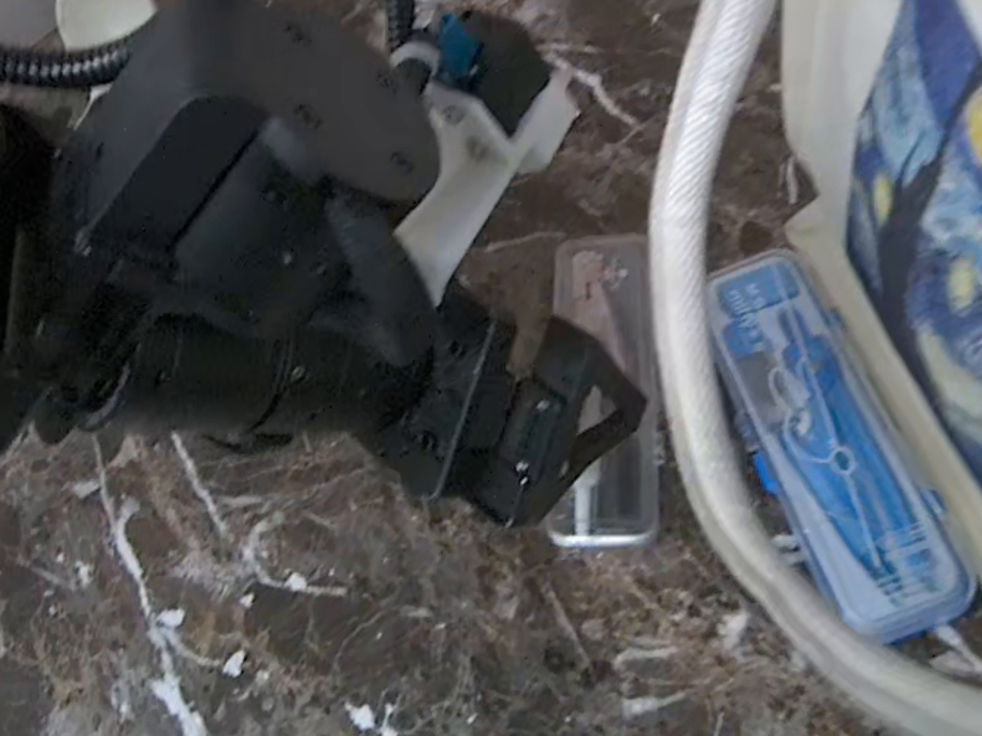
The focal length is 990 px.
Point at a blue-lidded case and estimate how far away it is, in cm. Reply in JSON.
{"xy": [888, 569], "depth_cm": 35.1}
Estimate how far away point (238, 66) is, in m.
0.215
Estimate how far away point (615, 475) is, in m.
0.410
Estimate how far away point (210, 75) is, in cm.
20.8
